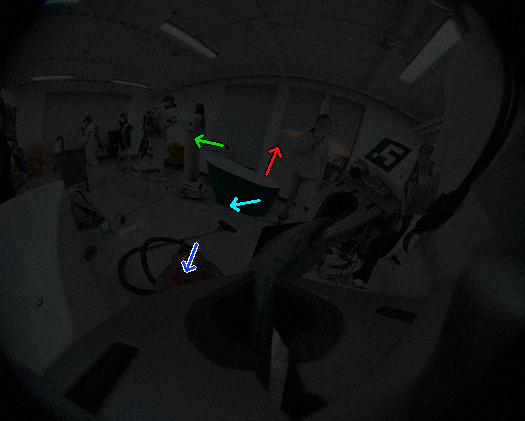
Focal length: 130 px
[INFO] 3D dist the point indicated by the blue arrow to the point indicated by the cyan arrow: 1.56 m.
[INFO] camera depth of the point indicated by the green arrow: 1.96 m.
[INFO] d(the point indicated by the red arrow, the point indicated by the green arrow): 1.78 m.
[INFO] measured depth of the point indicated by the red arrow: 2.79 m.
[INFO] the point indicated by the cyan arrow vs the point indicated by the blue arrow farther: The point indicated by the cyan arrow.
